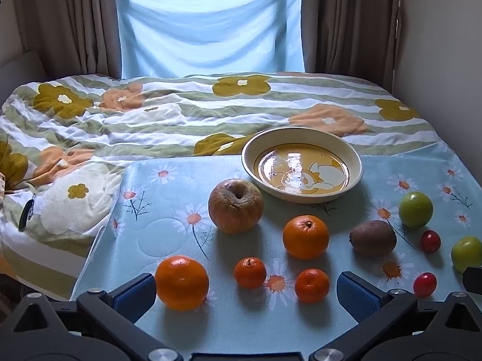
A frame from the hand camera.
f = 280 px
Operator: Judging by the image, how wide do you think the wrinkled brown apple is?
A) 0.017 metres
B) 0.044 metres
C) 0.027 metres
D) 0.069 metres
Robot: D
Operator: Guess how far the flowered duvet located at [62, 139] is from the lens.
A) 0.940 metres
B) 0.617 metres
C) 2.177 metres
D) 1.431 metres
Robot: A
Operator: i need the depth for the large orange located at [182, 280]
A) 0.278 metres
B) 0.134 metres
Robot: A
